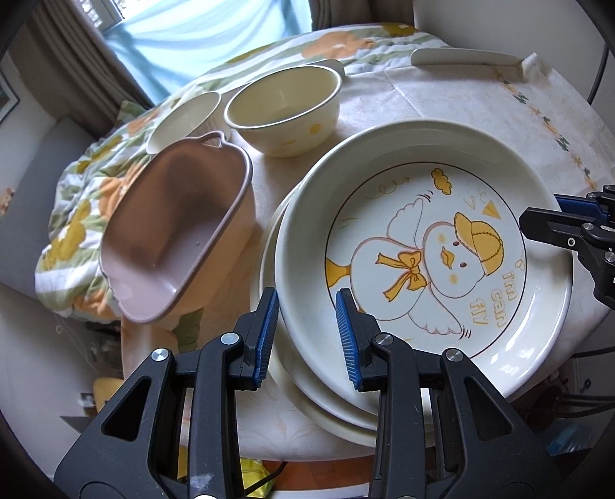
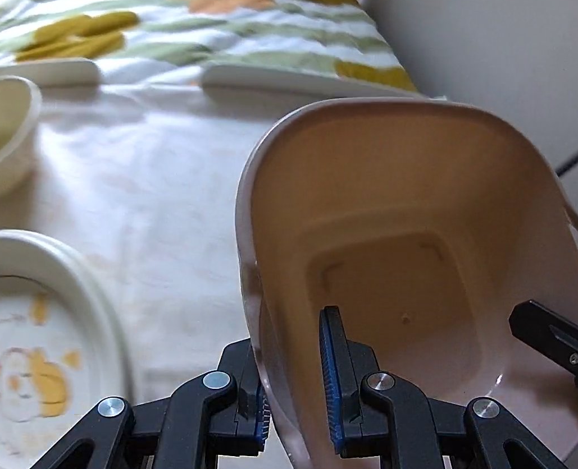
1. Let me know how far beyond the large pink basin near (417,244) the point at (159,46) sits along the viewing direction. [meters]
0.430 meters
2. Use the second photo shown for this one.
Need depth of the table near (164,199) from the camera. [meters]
0.256 meters
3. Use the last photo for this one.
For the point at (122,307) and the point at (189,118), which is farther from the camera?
the point at (189,118)
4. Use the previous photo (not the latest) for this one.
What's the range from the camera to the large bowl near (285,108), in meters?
0.233 meters
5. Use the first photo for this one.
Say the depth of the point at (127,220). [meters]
0.185 meters
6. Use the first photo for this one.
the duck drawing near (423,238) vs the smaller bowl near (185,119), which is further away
the smaller bowl
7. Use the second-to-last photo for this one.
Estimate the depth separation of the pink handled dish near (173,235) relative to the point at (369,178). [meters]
0.070 meters
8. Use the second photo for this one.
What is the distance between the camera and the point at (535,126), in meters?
0.567 meters
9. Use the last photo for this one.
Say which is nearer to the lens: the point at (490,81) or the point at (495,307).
the point at (495,307)
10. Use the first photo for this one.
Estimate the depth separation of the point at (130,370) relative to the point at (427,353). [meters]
0.080 meters
